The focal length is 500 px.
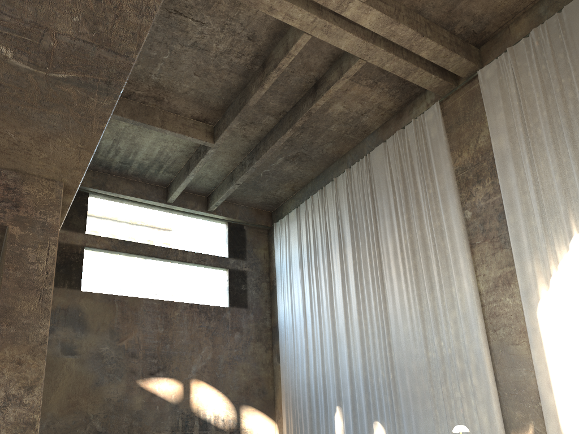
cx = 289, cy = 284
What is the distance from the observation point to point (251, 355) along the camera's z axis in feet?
54.5

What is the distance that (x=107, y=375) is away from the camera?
13.9m

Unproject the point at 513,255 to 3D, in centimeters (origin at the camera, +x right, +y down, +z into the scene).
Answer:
(432, -55, 957)

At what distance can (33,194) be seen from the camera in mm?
4976

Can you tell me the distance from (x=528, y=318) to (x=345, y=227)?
20.5ft

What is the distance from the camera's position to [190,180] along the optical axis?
48.9ft

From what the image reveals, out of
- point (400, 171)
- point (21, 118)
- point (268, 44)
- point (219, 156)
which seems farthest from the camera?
point (219, 156)

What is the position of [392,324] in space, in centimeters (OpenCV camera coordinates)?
(251, 97, 1210)

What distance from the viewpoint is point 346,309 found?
13750 mm

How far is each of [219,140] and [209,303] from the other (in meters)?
30.7

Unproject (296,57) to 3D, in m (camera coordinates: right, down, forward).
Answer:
(0.16, -5.08, 11.11)

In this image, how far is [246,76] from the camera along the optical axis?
11.6 m

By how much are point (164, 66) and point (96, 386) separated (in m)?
8.52

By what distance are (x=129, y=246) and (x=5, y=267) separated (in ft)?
36.2

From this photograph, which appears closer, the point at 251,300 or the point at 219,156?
the point at 219,156

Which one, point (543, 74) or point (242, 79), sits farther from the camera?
point (242, 79)

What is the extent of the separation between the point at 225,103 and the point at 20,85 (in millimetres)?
9176

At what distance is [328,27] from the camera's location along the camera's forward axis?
9.68 metres

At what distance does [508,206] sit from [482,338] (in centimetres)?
266

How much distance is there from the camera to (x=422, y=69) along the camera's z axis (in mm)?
10917

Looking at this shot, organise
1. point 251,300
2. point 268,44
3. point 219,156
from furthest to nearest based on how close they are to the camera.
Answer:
1. point 251,300
2. point 219,156
3. point 268,44

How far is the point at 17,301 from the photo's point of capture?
182 inches
